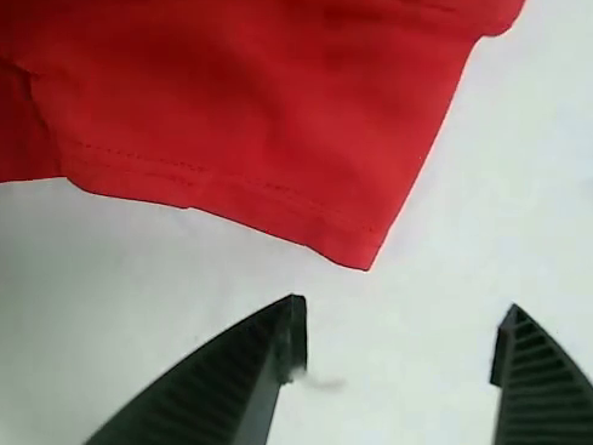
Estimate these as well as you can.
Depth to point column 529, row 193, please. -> Roughly 17.8 centimetres.
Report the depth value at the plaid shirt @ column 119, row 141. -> I can't see the plaid shirt here.
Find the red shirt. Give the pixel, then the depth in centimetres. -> column 239, row 90, 16.9 centimetres
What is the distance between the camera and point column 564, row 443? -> The depth is 8.2 centimetres.
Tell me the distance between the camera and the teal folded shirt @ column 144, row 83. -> I can't answer that: there isn't a teal folded shirt in the photo.
